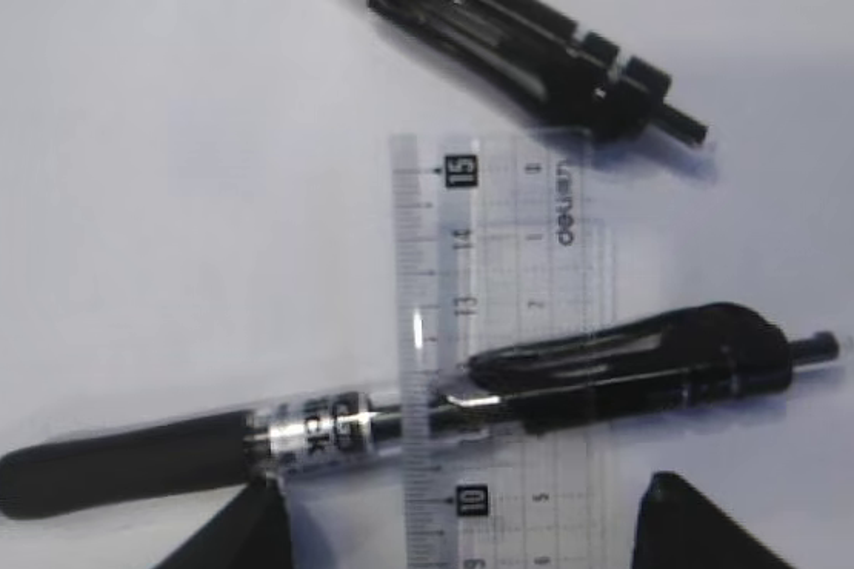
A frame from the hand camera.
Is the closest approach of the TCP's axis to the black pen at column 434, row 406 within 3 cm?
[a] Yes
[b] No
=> a
